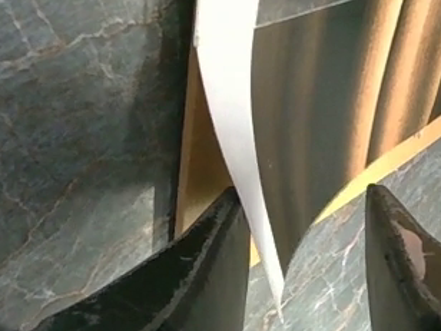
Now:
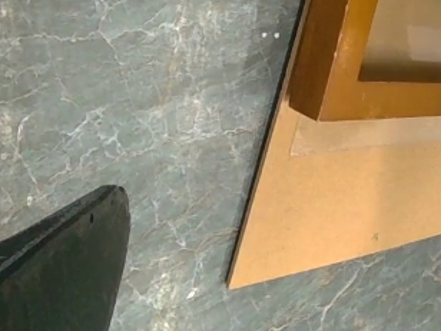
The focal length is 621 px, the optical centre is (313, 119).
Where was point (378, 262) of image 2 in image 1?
[419, 161]
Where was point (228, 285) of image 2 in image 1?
hidden
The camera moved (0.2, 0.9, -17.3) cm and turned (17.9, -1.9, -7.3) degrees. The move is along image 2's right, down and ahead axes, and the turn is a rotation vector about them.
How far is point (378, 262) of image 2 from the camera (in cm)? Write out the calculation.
In image 1: (419, 161)
Lens distortion: small
With the camera's turn undone = (419, 161) rotated by (-17.9, 1.9, 7.3) degrees = (430, 384)
Shift in y = 384 - 262 = 122 px
Pixels from centre = 384 - 119 = 265 px
Depth = (focal length · move down - pixels from centre · move ahead) / shift = (621 · 0.9 - 265 · (-17.3)) / 122 = (558.9 - (-4584.5)) / 122 = 5143.4 / 122 = 42.2 cm
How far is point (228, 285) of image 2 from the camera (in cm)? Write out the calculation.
In image 1: hidden, so can't triangulate
Depth ≈ 31.5 cm
